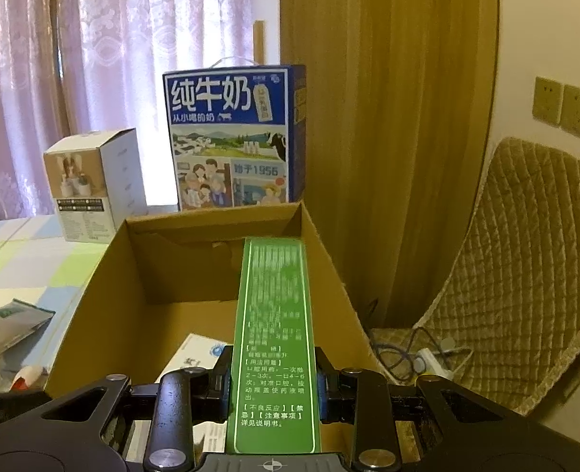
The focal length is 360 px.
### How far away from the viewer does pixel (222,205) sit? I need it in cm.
62.8 cm.

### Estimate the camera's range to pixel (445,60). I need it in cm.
65.8 cm.

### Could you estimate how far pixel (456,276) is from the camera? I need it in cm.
79.4 cm.

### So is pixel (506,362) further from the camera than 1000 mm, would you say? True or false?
False.

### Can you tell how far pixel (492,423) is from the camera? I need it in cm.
5.9 cm.

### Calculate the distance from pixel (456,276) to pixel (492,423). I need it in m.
0.819 m.

